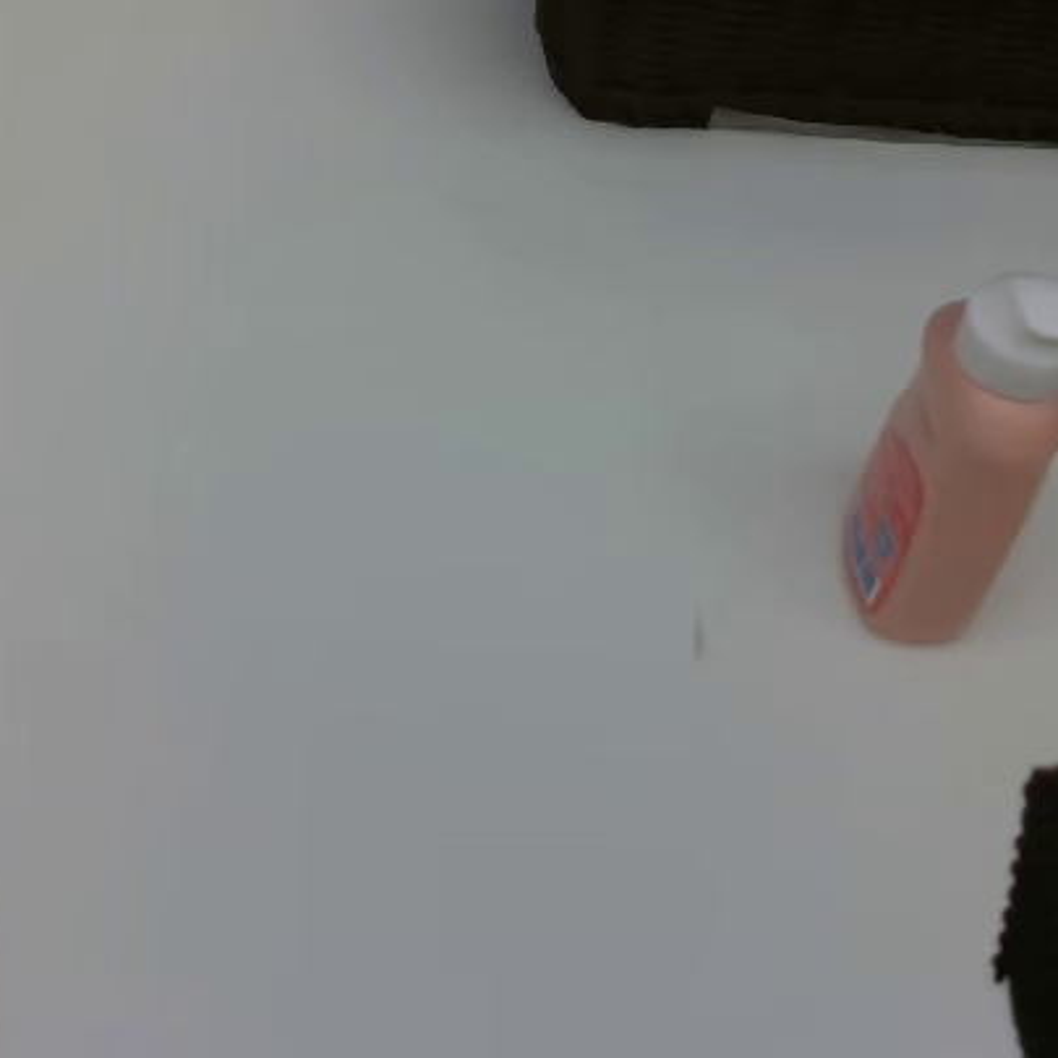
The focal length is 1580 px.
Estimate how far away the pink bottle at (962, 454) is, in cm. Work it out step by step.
Physical size ≈ 3.9 cm
Opposite edges: (888, 423), (1039, 487)
Size in pixels = √((1039 − 888)² + (487 − 423)²) = 164 px
Depth = focal length × physical size ÷ size in pixels = 1580 × 3.9 ÷ 164 = 37.6 cm
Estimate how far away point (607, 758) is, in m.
0.39
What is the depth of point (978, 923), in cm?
36.7
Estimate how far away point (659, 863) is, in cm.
37.5
